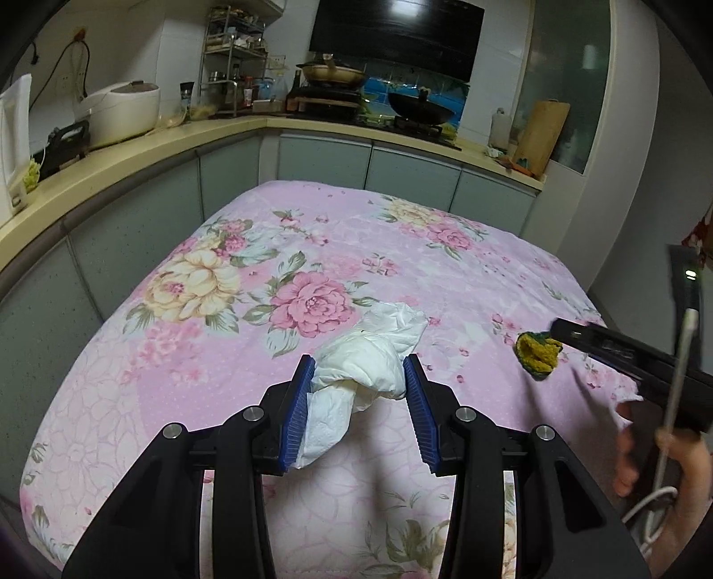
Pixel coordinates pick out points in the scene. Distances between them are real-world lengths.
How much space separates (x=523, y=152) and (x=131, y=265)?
1.52 metres

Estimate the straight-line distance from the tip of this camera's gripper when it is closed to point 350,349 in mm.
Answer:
25

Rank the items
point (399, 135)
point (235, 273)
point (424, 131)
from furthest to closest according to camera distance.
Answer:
point (424, 131) → point (399, 135) → point (235, 273)

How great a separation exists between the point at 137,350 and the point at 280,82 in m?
1.55

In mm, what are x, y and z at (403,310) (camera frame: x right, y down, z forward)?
(24, 7, 137)

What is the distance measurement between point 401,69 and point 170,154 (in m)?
1.32

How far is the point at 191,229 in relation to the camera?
63.2 centimetres

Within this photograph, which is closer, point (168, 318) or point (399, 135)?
point (168, 318)

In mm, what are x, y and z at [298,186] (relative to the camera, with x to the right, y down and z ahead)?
(-102, -193, 452)

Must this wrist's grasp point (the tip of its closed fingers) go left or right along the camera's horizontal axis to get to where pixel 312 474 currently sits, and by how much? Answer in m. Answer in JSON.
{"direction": "left", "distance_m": 0.026}

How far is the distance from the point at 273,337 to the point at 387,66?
1577mm

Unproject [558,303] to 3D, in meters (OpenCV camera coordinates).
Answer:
(0.303, 0.012, 0.331)

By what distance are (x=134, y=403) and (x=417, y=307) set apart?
0.877ft

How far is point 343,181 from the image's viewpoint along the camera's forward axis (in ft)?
3.37

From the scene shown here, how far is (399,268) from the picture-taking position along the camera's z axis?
1.054 ft

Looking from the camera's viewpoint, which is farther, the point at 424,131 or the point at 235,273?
the point at 424,131

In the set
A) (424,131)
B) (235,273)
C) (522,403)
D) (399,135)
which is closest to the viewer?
(522,403)

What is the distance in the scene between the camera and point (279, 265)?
284mm

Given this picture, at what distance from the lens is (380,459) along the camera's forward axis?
0.497 feet

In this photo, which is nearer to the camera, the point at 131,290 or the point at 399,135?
the point at 131,290

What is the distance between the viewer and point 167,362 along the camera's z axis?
17.3 cm

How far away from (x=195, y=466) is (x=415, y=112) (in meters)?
1.29

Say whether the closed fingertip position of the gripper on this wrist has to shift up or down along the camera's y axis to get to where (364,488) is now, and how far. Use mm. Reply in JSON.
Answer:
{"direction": "down", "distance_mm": 80}

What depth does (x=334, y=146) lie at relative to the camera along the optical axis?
0.94 m

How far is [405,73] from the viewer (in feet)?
3.67

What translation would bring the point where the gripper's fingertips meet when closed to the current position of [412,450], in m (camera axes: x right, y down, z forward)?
(0.037, 0.067, 0.028)

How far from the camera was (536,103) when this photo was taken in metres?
0.89
